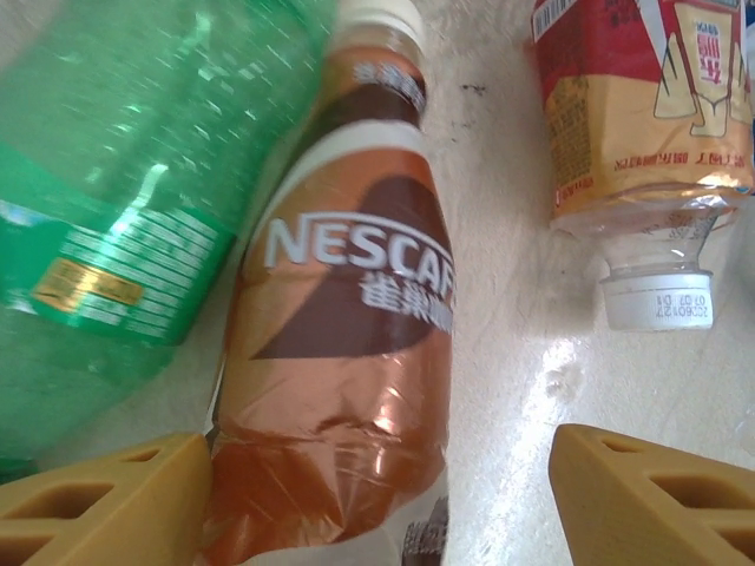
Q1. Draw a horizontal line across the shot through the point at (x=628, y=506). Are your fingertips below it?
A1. No.

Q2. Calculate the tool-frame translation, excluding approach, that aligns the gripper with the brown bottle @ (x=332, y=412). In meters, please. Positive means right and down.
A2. -0.008, -0.014

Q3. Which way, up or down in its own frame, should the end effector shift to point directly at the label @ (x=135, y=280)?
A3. up

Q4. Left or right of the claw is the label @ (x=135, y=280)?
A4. left

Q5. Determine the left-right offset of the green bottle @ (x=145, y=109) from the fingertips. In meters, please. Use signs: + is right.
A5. -0.048

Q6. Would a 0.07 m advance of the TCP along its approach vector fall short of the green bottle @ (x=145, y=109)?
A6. No.

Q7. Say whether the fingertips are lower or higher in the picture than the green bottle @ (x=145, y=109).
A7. Lower.

